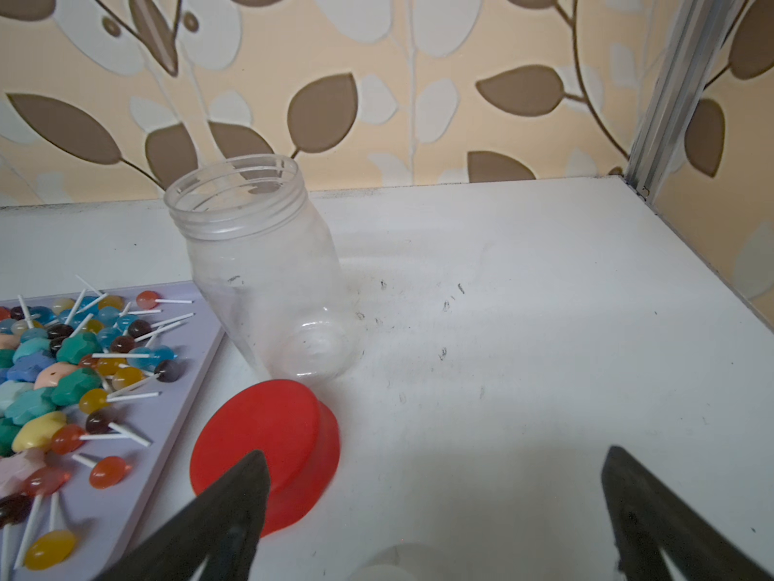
Compute the up-down displacement of the lilac tray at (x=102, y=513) from the gripper's pointing axis in the tool frame.
Answer: Down by 9.0 centimetres.
Tell me the along-axis distance from the gripper's tips to the jar.
Answer: Approx. 8.4 centimetres.
how much to nudge the hand left or right for the jar
Answer: Left by 8.2 centimetres.
What's the distance from the claw tips to the red lid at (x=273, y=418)?
Answer: Approx. 11.8 centimetres.
